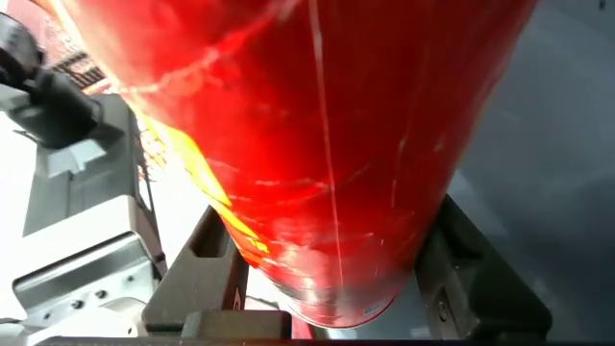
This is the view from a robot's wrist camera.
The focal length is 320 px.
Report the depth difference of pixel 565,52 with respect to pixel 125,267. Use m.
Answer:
-0.086 meters.
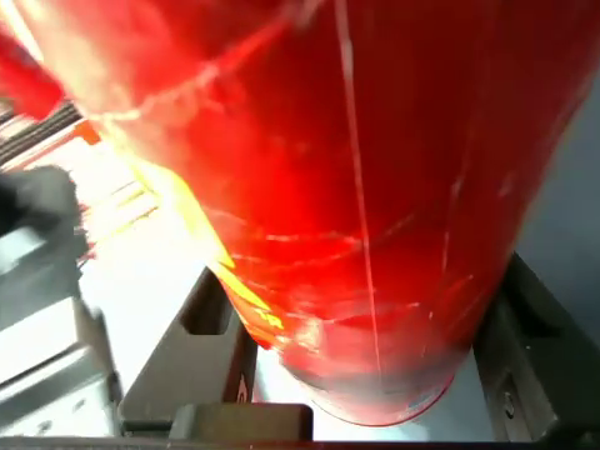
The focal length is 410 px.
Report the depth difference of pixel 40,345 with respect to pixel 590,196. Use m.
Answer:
0.146 meters.
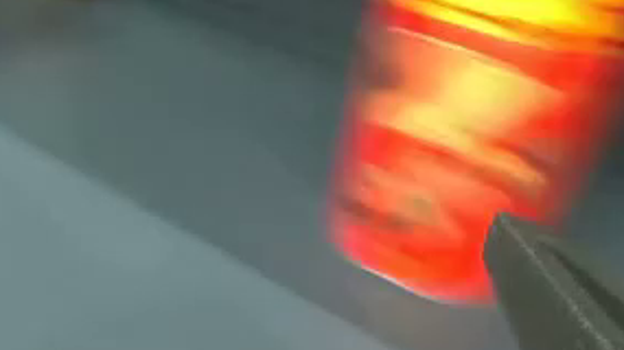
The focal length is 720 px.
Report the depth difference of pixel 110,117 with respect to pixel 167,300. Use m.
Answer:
0.097 meters.
